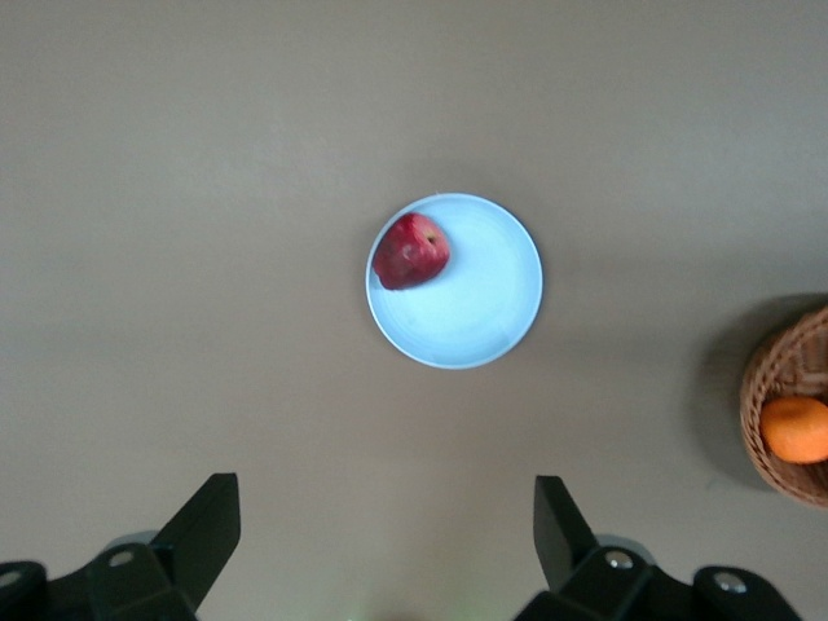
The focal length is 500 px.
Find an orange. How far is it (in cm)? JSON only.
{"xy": [795, 430], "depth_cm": 53.3}
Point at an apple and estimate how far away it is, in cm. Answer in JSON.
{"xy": [413, 252], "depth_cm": 52.4}
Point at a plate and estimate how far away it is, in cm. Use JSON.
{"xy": [479, 299], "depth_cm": 58.9}
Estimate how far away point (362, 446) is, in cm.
64.4
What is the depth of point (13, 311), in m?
0.636
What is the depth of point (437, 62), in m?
0.544
